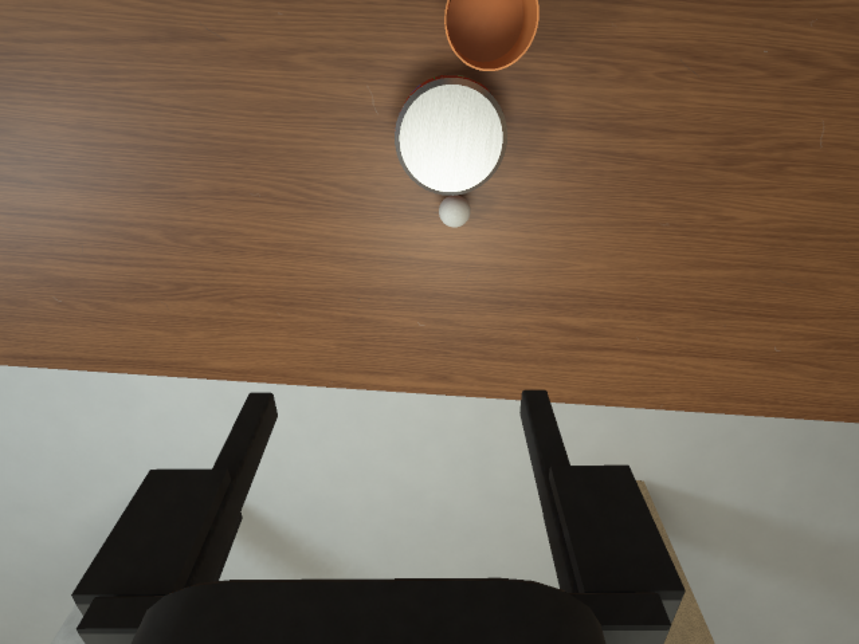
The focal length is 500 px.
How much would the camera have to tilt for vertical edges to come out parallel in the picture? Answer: 59 degrees.
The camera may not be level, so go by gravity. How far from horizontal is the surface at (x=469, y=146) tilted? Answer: 0 degrees.
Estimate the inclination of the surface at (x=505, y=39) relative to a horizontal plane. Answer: 1 degree.
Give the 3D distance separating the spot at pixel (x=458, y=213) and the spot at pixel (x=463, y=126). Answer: 0.07 m.
